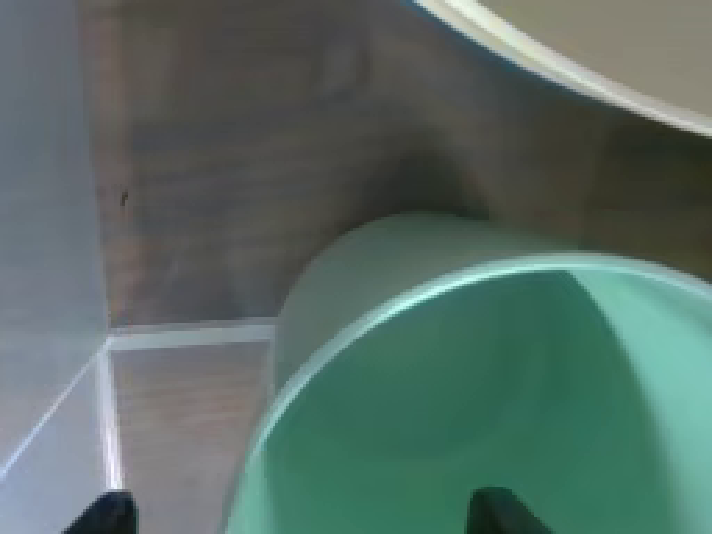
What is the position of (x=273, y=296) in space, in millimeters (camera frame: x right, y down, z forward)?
(-17, 6, 191)

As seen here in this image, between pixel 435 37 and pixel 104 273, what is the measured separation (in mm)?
84

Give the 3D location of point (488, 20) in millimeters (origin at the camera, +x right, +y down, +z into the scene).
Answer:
(14, -26, 95)

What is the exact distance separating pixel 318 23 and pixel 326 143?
0.02 metres

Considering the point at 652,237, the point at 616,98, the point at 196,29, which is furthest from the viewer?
the point at 652,237

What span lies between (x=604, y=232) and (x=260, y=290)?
0.07 metres

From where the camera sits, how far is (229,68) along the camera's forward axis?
17.8 cm

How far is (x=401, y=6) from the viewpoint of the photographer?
17.8 cm

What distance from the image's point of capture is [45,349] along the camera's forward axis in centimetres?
19.0

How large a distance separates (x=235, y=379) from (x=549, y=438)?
0.218 feet

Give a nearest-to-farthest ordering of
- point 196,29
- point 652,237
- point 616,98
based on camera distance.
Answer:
point 616,98 → point 196,29 → point 652,237

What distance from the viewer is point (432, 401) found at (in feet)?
0.64

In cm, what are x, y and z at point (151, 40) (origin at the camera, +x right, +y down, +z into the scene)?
(-4.0, -4.5, 17.5)

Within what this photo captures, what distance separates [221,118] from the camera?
18.0 cm

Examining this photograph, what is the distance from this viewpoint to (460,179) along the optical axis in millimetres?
189

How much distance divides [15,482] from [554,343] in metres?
0.12

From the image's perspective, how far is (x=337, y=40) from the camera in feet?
0.59

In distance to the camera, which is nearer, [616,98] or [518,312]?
[616,98]

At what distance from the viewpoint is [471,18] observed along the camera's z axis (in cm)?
9.5

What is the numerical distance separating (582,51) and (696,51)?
24mm

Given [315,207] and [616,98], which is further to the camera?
[315,207]

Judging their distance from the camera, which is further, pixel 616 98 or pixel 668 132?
pixel 668 132

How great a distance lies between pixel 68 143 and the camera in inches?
7.06
